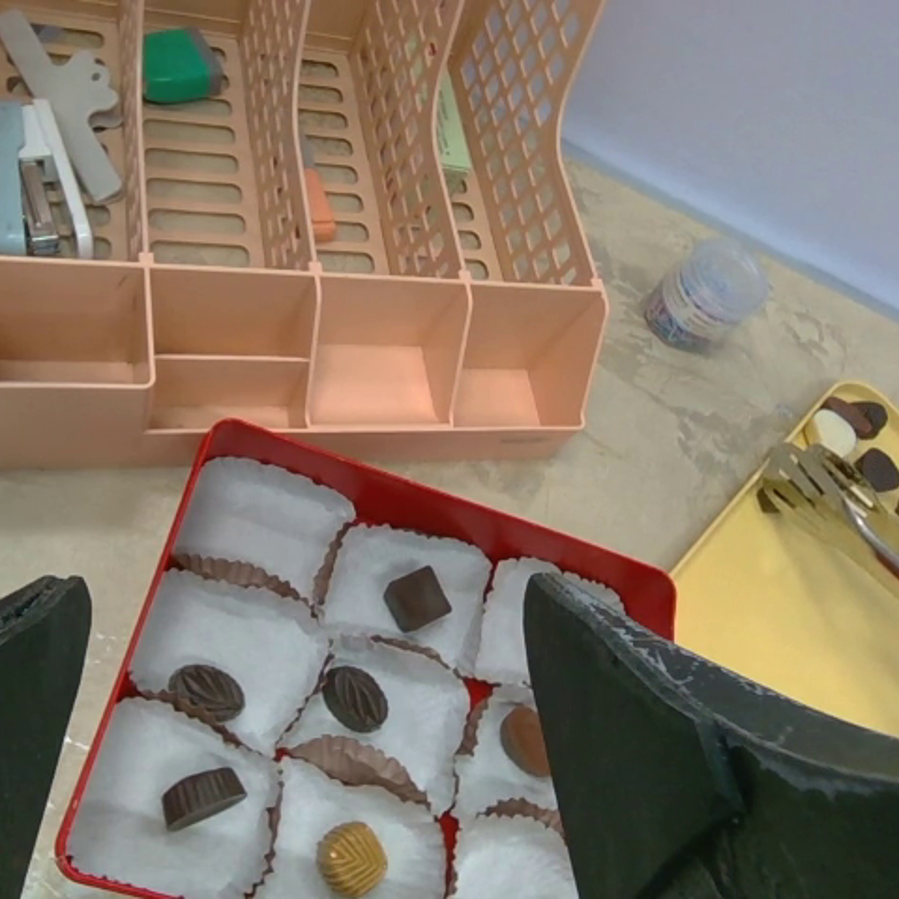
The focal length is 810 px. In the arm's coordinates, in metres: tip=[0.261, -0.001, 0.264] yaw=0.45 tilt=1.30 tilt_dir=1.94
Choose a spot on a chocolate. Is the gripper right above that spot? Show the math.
Chocolate: pixel (208, 791)
Spot straight below the gripper: (181, 744)
Offset right in the image ≈ 0.013 m
Offset up in the image ≈ -0.020 m
Image right, in the arm's axes = (cos(yaw), sin(yaw)) = (cos(0.45), sin(0.45)) = (0.900, 0.435)
Image up, in the arm's axes = (-sin(yaw), cos(yaw)) = (-0.435, 0.900)
Move = offset right × image right + offset up × image up = 0.013 × (0.900, 0.435) + (-0.020) × (-0.435, 0.900) = (0.020, -0.012) m
Target = tip + move = (0.261, -0.001) + (0.020, -0.012) = (0.281, -0.013) m
Distance to move = √(0.020² + (-0.012)²) = 0.023 m
Lined up (within 0.02 m)? 0.023 ≥ 0.02, so no
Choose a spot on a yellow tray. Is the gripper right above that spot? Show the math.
Yellow tray: pixel (787, 613)
Spot straight below the gripper: (181, 744)
Offset right in the image ≈ 0.360 m
Offset up in the image ≈ 0.087 m
Image right, in the arm's axes = (cos(yaw), sin(yaw)) = (cos(0.45), sin(0.45)) = (0.900, 0.435)
Image up, in the arm's axes = (-sin(yaw), cos(yaw)) = (-0.435, 0.900)
Move = offset right × image right + offset up × image up = 0.360 × (0.900, 0.435) + 0.087 × (-0.435, 0.900) = (0.286, 0.235) m
Target = tip + move = (0.261, -0.001) + (0.286, 0.235) = (0.547, 0.234) m
Distance to move = √(0.286² + 0.235²) = 0.370 m
Lined up (within 0.02 m)? 0.370 ≥ 0.02, so no
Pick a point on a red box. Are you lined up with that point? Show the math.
Red box: pixel (396, 504)
Spot straight below the gripper: (181, 744)
Offset right in the image ≈ 0.094 m
Offset up in the image ≈ 0.114 m
Image right, in the arm's axes = (cos(yaw), sin(yaw)) = (cos(0.45), sin(0.45)) = (0.900, 0.435)
Image up, in the arm's axes = (-sin(yaw), cos(yaw)) = (-0.435, 0.900)
Move = offset right × image right + offset up × image up = 0.094 × (0.900, 0.435) + 0.114 × (-0.435, 0.900) = (0.035, 0.143) m
Target = tip + move = (0.261, -0.001) + (0.035, 0.143) = (0.296, 0.142) m
Distance to move = √(0.035² + 0.143²) = 0.147 m
Lined up (within 0.02 m)? 0.147 ≥ 0.02, so no
